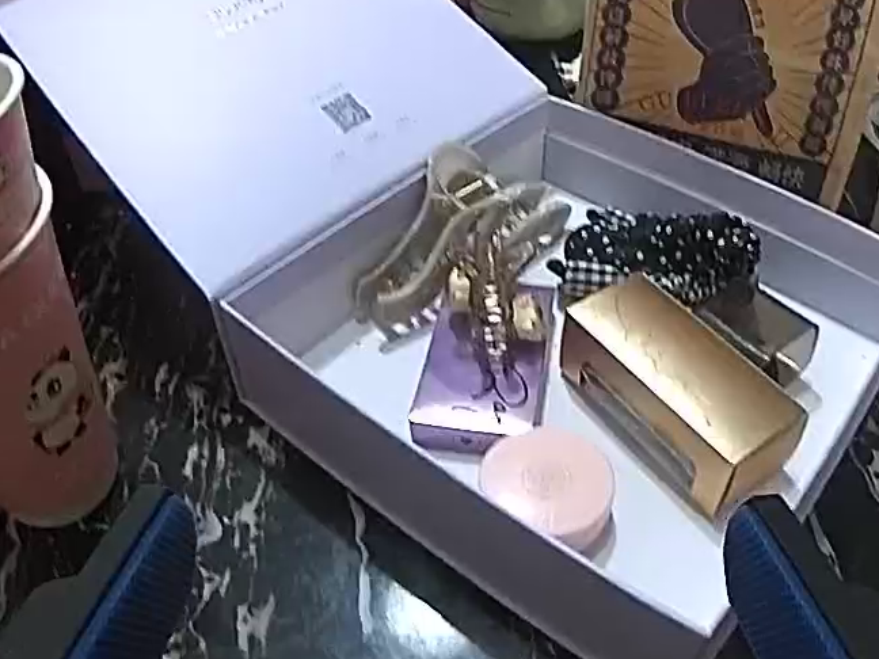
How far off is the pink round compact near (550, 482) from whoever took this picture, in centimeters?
29.3
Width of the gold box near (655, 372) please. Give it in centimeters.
5.6
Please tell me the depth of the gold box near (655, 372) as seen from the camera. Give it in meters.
0.312
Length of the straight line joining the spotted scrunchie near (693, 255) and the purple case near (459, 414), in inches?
5.1
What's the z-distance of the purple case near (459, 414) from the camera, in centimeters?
32.9
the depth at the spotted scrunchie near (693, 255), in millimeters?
366
